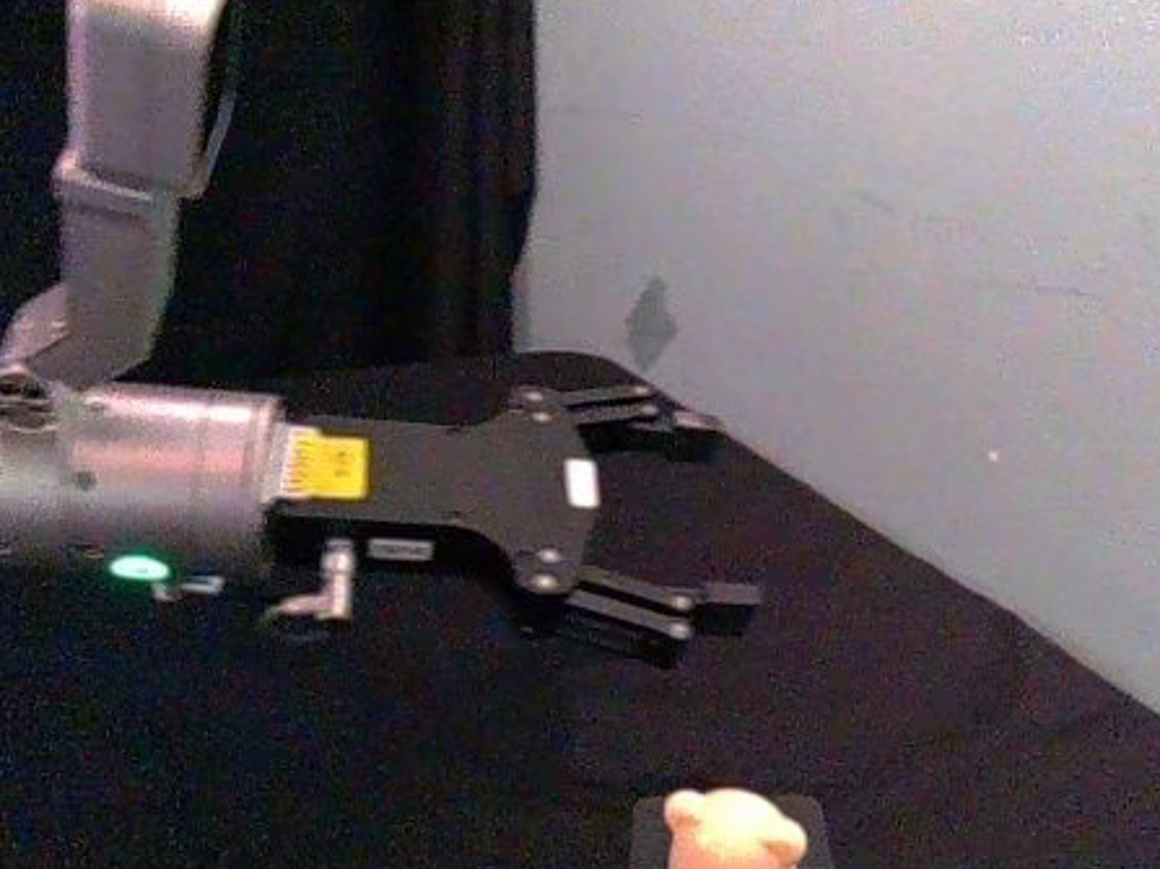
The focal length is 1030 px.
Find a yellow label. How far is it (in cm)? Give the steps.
Pixel: (330, 465)
Edge pixels: (293, 463), (368, 468)
Span in the image = √((368 − 293)² + (468 − 463)²) = 75 px
Real span ≈ 2.2 cm
Distance = focal length × real span / span in the image = 1030 × 2.2 / 75 = 30.2 cm
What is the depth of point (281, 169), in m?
0.85
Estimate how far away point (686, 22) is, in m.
0.69
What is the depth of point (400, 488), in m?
0.31
